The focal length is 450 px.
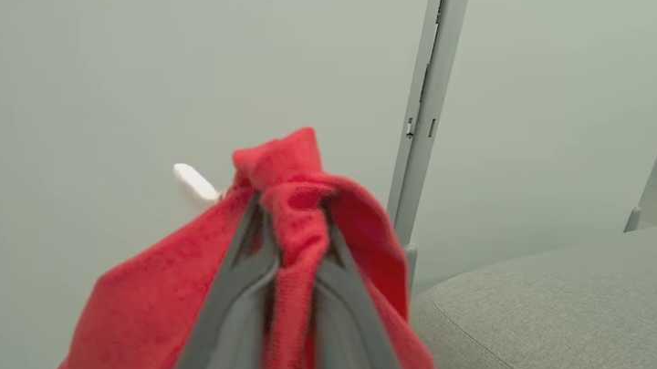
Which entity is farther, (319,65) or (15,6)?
(319,65)

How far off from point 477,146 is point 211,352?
2.976 feet

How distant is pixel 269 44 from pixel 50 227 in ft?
1.197

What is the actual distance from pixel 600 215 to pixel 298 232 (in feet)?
4.751

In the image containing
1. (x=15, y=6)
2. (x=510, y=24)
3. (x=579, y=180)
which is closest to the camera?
(x=15, y=6)

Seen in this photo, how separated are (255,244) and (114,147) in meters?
0.503

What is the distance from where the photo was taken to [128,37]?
1.586ft

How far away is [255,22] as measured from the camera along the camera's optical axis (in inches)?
22.29

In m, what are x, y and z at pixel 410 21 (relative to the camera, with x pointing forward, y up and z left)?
(0.711, 0.255, -0.127)

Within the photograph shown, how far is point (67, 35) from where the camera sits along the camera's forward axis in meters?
0.447

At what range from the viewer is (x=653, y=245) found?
76.8cm

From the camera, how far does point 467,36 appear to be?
2.593ft

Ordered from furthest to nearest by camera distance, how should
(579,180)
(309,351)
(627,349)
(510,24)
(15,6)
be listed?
(579,180) → (510,24) → (627,349) → (15,6) → (309,351)

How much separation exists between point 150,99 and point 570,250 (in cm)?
66.2

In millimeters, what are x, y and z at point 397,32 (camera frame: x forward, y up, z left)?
(706, 237, -107)

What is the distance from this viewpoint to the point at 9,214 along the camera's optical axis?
0.478 meters

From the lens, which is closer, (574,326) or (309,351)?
(309,351)

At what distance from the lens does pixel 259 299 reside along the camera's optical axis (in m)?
0.074

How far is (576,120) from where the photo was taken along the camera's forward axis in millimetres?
1075

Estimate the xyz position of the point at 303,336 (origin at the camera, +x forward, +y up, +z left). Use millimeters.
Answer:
(76, -26, 4)

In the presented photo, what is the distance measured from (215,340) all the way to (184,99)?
0.529m

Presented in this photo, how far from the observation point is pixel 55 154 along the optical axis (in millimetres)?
484

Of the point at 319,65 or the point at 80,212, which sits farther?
the point at 319,65
